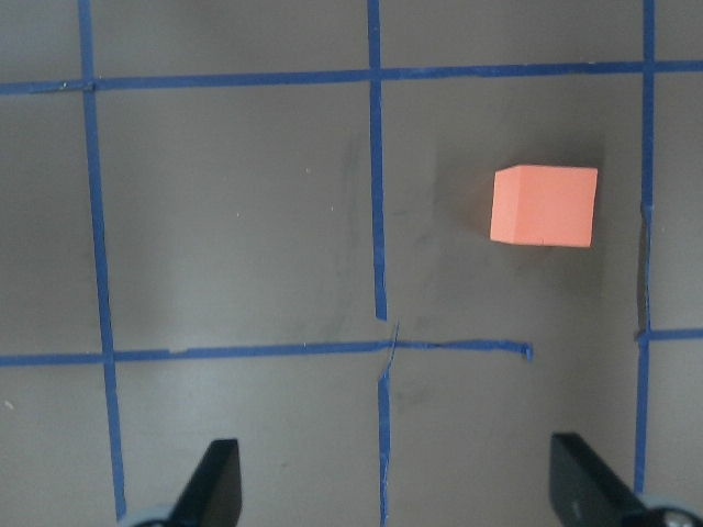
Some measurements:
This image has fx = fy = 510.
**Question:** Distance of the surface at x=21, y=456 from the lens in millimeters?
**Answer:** approximately 464 mm

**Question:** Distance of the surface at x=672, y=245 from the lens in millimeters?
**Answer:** approximately 453 mm

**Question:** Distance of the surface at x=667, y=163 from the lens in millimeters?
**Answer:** approximately 445 mm

